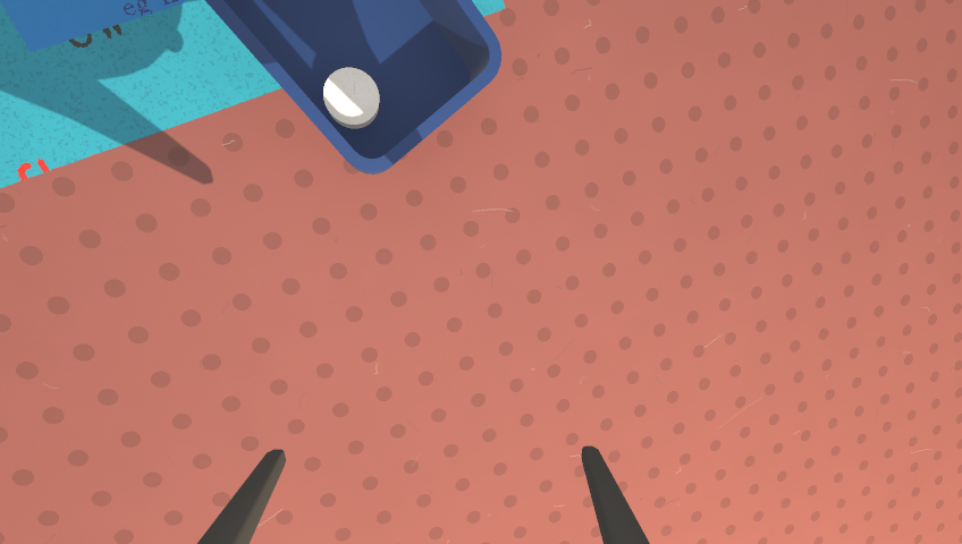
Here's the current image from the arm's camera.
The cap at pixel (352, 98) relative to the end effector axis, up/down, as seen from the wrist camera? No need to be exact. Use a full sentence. In the end effector frame, the vertical misalignment between the approach axis and the cap at pixel (352, 98) is 3 inches up.
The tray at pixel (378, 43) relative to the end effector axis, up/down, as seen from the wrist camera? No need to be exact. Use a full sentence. In the end effector frame, the vertical misalignment between the approach axis and the tray at pixel (378, 43) is 4 inches up.
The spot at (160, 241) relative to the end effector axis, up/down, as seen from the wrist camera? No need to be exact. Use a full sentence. In the end effector frame, the vertical misalignment between the approach axis and the spot at (160, 241) is 1 inch up.
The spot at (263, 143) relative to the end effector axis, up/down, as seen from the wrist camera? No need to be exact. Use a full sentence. In the end effector frame, the vertical misalignment between the approach axis and the spot at (263, 143) is 2 inches up.
